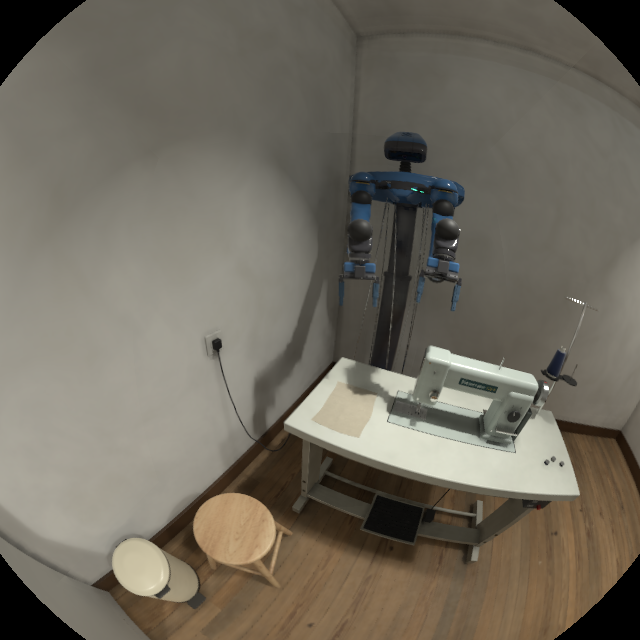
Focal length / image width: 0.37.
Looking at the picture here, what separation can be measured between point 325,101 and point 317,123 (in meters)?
0.220

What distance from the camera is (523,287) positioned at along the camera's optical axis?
4.149 feet

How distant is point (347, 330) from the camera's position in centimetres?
205.0

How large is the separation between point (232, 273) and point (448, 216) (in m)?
0.997

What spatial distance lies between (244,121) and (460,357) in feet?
3.703

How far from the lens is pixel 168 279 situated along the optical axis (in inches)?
24.62

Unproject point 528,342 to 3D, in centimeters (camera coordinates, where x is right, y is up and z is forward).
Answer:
(160.3, -17.3, 133.8)

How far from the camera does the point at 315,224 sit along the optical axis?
1.350 metres

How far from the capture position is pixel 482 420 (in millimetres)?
654

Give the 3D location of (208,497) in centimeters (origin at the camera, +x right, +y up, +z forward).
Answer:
(-58.7, -93.4, 91.6)

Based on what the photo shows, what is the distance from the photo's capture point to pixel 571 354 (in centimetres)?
114.3

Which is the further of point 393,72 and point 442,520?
point 393,72

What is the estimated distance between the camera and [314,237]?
4.522ft

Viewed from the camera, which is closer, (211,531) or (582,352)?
(211,531)

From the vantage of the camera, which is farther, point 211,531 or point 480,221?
point 480,221

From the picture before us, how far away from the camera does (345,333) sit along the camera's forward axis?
2069mm

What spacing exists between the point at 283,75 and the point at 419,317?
5.888ft

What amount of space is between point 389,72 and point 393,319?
1998 mm

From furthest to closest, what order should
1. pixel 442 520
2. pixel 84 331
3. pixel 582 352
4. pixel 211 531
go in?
pixel 582 352, pixel 442 520, pixel 211 531, pixel 84 331

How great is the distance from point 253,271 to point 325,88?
4.174ft

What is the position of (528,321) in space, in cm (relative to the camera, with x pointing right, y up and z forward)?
(155.5, -1.1, 130.4)

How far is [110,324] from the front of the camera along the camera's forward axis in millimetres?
473

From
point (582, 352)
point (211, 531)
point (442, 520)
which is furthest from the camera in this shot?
point (582, 352)
